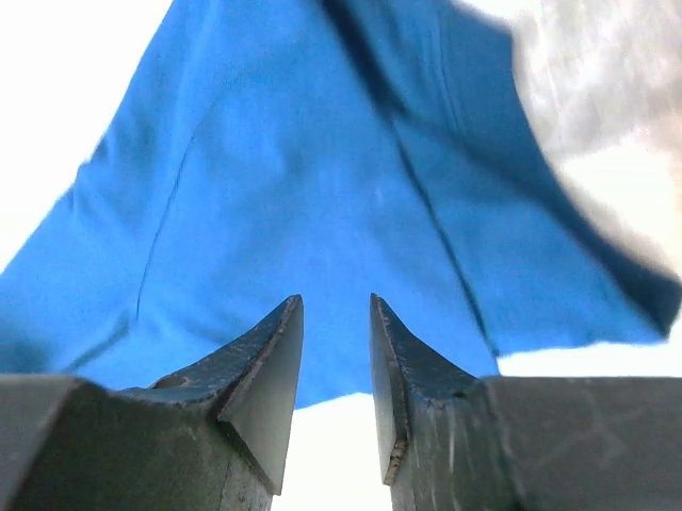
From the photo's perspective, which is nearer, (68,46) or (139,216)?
(68,46)

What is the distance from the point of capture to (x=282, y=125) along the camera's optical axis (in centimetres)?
17.4

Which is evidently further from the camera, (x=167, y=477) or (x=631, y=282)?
(x=631, y=282)

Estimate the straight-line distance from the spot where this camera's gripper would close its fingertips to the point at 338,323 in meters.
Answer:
0.09

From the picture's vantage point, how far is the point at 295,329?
14.0 cm

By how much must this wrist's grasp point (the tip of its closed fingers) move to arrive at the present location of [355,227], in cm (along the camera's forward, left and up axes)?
(4.9, -0.8, 3.1)

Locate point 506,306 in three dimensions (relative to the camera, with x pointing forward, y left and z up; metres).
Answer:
(0.205, -0.077, -0.026)

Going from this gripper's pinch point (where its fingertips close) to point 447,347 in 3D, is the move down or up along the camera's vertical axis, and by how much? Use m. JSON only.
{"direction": "down", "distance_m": 0.035}

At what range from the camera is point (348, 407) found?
11.77 inches

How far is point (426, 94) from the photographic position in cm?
15.4

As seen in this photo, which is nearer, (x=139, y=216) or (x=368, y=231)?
(x=368, y=231)

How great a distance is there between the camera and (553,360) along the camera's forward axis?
8.88 inches

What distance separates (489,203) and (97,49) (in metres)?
0.17

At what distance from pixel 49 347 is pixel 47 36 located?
25.6 cm

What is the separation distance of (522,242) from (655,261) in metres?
0.06

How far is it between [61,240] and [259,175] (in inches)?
5.90

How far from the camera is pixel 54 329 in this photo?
31.0cm

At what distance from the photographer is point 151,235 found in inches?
9.04

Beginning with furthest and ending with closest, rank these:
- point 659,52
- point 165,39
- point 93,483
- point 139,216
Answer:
point 139,216 → point 165,39 → point 659,52 → point 93,483

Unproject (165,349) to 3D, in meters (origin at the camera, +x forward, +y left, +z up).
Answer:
(0.286, 0.126, -0.066)

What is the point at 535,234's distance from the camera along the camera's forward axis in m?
0.18

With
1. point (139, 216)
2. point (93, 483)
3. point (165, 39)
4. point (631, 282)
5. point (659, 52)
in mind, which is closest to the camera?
point (93, 483)

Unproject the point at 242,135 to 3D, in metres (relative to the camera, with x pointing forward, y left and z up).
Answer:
(0.181, 0.046, 0.051)

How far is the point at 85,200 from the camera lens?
0.23m

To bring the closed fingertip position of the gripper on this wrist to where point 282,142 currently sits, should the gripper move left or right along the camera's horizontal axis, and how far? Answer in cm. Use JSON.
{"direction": "left", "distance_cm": 2.3}

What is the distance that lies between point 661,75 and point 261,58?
0.451 ft

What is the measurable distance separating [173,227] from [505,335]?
185 millimetres
